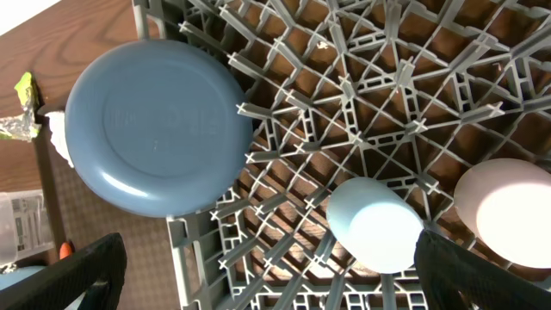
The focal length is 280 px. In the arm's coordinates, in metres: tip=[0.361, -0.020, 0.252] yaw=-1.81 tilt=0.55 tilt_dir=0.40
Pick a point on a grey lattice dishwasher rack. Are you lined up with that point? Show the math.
Grey lattice dishwasher rack: at (475, 117)
Going straight down, the gripper lands at: (340, 190)
Gap right in the picture ≈ 0.118 m
Gap up in the picture ≈ 0.069 m
Picture right, in the arm's axes = (cos(yaw), sin(yaw)) = (cos(-1.81), sin(-1.81)) = (-0.237, -0.972)
Picture up, in the arm's axes = (-sin(yaw), cos(yaw)) = (0.972, -0.237)
Move = gap right * picture right + gap up * picture up = 0.118 * (-0.237, -0.972) + 0.069 * (0.972, -0.237) = (0.039, -0.131) m
Target = tip + move = (0.361, -0.020) + (0.039, -0.131) = (0.400, -0.151) m
Distance to move = sqrt(0.039^2 + (-0.131)^2) = 0.137 m
Lined up (within 0.02 m)? 0.137 >= 0.02, so no
